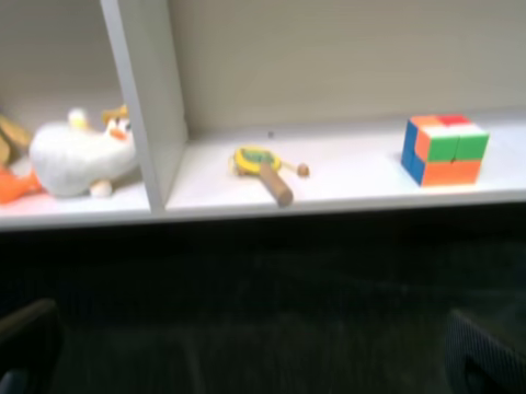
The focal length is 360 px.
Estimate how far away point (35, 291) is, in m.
0.39
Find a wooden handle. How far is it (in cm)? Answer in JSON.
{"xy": [276, 186], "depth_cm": 34.0}
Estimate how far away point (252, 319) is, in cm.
33.5
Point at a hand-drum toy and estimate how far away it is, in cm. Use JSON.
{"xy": [254, 162], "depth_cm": 38.1}
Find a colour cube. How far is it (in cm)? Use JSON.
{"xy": [445, 146], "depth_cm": 31.5}
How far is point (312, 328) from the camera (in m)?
0.32
